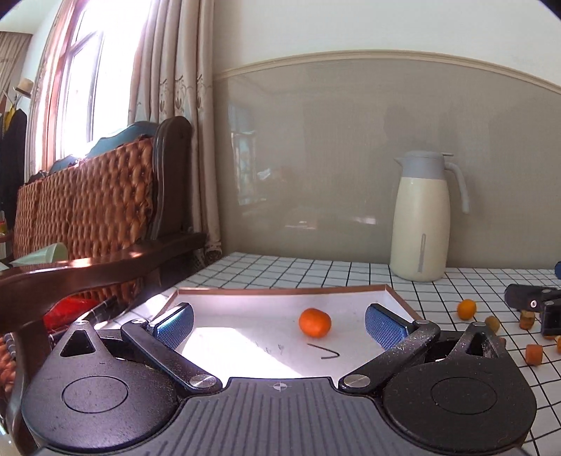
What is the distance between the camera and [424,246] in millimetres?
479

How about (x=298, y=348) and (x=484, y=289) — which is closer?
(x=298, y=348)

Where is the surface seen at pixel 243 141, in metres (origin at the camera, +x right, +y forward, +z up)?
(-0.108, 0.718, 0.291)

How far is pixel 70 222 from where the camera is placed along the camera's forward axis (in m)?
0.764

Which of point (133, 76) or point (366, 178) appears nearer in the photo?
point (366, 178)

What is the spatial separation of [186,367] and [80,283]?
425mm

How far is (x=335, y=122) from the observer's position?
24.56 inches

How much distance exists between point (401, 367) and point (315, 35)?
83.0 cm

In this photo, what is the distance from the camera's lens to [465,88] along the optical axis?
47.5 cm

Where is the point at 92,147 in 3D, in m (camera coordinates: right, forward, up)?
(-0.743, 0.792, 0.376)

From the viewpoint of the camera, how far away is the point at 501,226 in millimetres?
520

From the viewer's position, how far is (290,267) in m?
0.629

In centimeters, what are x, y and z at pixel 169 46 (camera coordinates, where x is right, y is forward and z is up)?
(-36.6, 62.9, 64.9)

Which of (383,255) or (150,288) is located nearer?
(150,288)

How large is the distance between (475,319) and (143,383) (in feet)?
1.521

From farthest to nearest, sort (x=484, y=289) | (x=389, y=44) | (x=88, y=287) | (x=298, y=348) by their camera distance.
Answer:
(x=389, y=44)
(x=484, y=289)
(x=88, y=287)
(x=298, y=348)

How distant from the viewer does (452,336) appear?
0.079 metres

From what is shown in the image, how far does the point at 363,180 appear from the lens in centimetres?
63.4

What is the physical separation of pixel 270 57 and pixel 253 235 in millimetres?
551

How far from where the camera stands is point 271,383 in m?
0.060

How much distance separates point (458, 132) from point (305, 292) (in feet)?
1.850

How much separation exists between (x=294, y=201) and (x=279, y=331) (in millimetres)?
425

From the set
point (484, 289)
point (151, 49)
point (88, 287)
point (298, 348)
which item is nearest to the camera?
point (298, 348)
